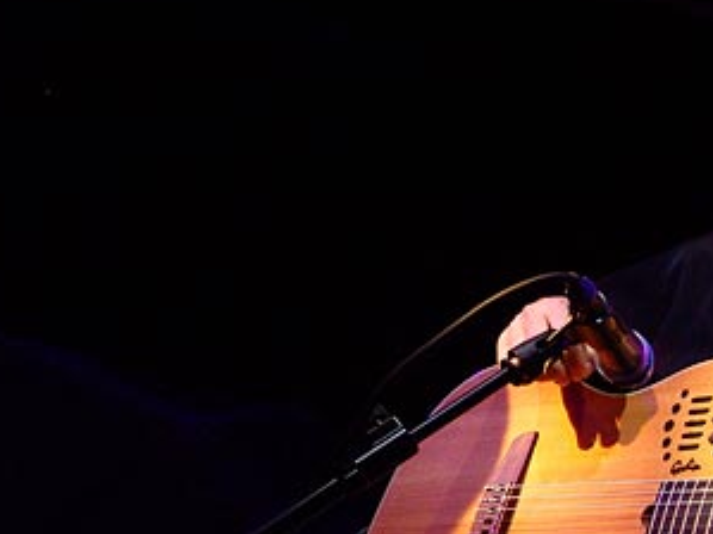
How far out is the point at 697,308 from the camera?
2795 mm

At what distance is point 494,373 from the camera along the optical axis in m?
2.67

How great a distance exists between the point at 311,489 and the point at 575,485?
19.0 inches

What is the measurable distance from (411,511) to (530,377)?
52cm

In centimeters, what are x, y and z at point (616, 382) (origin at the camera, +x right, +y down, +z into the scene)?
(45, 20, 253)

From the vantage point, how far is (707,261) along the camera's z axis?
9.45 feet

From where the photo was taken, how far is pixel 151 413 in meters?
3.88

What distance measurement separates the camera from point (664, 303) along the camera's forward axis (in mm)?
2932

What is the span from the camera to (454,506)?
9.04 feet

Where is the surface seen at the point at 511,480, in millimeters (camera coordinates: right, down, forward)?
(284, 391, 2683)

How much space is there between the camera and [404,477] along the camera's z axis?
2949mm

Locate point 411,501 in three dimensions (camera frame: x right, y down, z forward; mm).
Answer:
(108, 461, 2875)

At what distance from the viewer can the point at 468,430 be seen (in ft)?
9.57

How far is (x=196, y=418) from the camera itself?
3934 millimetres
